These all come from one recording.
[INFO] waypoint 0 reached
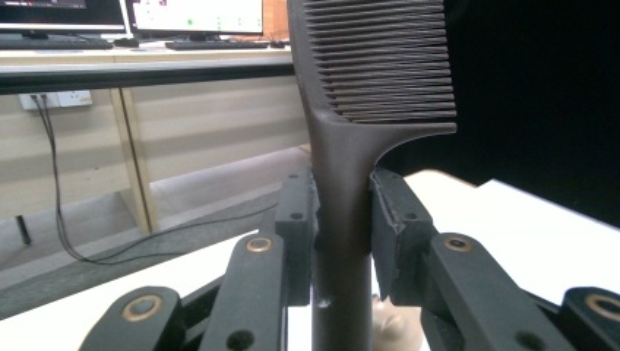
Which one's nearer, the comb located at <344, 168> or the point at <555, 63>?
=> the comb located at <344, 168>
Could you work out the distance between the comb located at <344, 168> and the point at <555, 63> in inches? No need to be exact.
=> 34 in
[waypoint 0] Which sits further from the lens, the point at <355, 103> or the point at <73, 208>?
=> the point at <73, 208>
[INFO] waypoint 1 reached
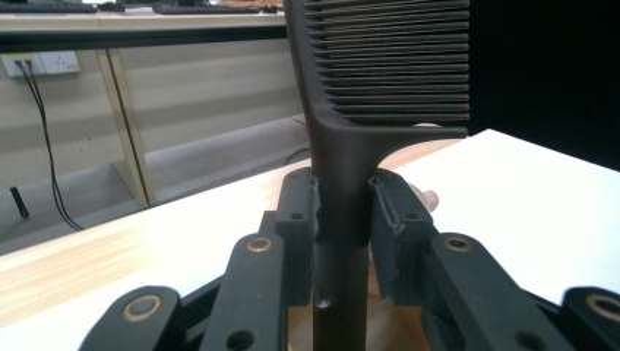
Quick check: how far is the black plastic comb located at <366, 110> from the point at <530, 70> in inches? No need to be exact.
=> 39 in
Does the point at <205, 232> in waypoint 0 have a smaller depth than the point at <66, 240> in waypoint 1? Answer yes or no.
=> no
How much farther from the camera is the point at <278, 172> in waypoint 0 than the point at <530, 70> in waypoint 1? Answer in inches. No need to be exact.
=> 43 in
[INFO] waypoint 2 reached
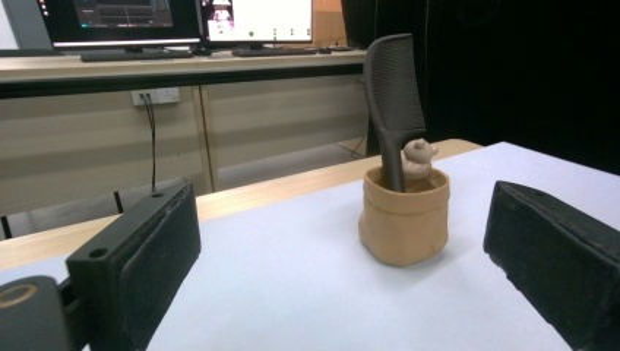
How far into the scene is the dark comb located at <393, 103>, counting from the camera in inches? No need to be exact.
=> 12 in
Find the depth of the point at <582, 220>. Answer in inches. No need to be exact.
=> 3 in
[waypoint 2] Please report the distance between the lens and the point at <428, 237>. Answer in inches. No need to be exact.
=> 11 in
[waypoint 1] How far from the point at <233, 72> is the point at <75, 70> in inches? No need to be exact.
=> 22 in
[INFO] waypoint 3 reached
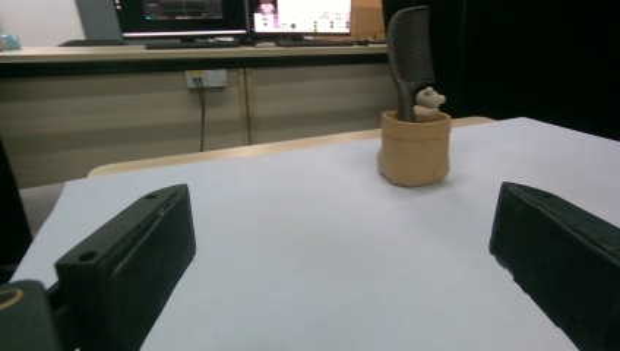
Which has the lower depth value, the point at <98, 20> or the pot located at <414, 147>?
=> the pot located at <414, 147>
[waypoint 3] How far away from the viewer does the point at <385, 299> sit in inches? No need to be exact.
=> 9 in
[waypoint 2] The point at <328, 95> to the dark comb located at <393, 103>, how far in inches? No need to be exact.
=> 56 in
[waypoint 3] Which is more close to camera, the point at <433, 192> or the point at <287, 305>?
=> the point at <287, 305>
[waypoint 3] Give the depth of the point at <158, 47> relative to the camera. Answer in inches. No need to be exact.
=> 55 in
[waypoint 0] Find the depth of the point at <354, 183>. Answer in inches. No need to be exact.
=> 4 in
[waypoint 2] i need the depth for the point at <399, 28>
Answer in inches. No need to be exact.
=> 54 in
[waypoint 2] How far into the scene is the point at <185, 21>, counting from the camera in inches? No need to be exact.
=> 59 in
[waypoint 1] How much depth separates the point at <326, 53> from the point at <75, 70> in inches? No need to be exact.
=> 35 in
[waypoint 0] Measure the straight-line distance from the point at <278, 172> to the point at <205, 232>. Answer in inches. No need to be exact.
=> 26 in
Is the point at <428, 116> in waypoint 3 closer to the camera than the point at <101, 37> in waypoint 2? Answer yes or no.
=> yes
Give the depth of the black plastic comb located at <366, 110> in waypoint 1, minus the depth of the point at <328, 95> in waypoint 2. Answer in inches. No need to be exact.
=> -63 in
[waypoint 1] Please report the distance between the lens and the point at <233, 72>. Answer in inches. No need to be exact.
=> 53 in
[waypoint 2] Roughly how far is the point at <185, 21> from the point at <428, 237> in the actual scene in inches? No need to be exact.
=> 63 in
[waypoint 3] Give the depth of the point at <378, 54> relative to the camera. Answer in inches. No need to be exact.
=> 64 in
